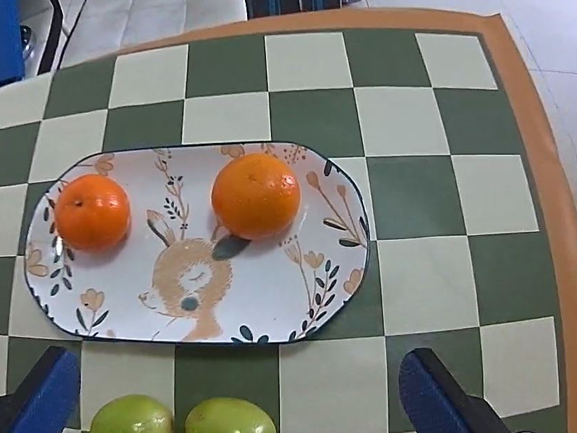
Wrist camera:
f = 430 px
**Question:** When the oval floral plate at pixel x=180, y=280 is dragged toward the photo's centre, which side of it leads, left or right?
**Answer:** Right.

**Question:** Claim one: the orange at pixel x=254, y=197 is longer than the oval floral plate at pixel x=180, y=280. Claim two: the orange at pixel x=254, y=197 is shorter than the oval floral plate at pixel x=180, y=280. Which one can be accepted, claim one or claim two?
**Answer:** Claim two.

